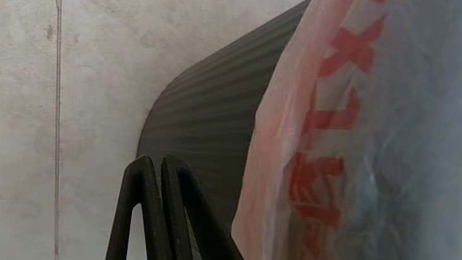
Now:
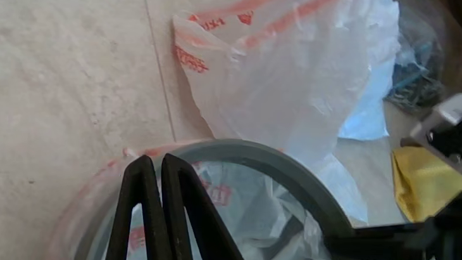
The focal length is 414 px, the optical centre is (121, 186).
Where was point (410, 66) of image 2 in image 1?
out of view
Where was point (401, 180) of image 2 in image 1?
out of view
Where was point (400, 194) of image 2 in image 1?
out of view
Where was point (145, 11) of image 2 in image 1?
out of view
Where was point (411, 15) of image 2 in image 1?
out of view
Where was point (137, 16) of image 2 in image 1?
out of view
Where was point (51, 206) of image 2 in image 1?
[176, 18]
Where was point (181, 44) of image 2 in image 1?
out of view
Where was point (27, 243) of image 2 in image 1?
[130, 68]
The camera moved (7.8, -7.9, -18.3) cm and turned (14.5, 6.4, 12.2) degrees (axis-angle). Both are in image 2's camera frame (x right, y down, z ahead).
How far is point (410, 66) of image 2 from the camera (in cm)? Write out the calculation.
Match in image 1: out of view, so can't triangulate
Depth by eye ~ 76.2 cm
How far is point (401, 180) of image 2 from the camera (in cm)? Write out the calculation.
Match in image 1: out of view, so can't triangulate
Depth by eye ~ 78.3 cm
